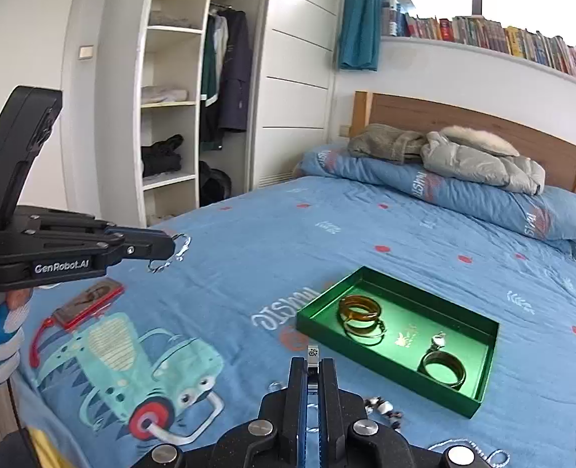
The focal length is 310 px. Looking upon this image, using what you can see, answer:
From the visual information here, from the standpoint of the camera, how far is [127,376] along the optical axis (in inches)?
14.43

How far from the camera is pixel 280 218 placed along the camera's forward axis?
0.948 metres

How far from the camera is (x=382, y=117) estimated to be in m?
1.837

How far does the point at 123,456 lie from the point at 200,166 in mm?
1574

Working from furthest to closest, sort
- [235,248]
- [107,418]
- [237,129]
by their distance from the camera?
1. [237,129]
2. [235,248]
3. [107,418]

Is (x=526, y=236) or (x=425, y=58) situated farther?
(x=425, y=58)

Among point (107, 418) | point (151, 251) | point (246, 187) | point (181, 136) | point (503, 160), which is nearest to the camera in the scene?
point (151, 251)

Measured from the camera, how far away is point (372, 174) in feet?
4.754

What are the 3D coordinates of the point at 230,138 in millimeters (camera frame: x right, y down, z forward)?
(-343, -575, 1760)

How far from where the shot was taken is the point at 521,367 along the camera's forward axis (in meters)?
0.377

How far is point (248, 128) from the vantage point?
1.656 meters

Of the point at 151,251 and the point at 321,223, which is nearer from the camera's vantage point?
the point at 151,251

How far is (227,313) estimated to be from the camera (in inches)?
19.67

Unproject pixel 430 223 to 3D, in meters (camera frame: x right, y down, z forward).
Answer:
(0.507, -0.051, 1.029)

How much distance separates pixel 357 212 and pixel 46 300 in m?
0.968

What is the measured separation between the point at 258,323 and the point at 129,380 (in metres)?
0.224

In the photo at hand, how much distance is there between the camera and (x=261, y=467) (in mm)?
56

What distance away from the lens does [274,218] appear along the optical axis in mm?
947

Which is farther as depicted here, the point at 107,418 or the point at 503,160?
the point at 503,160

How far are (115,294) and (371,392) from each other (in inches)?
20.25

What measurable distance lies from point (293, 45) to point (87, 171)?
1381mm

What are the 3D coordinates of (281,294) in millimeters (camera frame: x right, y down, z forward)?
(-12, 111, 559)

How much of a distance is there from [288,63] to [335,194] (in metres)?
0.976
